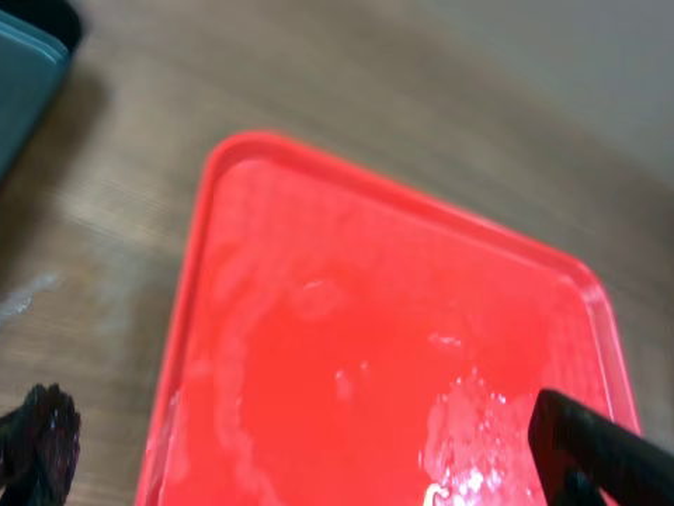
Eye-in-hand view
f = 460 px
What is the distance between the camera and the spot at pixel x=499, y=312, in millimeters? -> approximately 387 millimeters
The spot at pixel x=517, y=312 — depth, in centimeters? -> approximately 39.9 centimeters
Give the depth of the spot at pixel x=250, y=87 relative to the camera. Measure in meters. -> approximately 0.333 meters
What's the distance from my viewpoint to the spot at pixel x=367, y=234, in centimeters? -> approximately 33.9 centimeters
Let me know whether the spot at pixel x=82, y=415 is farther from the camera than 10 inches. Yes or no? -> no
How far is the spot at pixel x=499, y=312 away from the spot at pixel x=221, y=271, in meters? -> approximately 0.239 meters
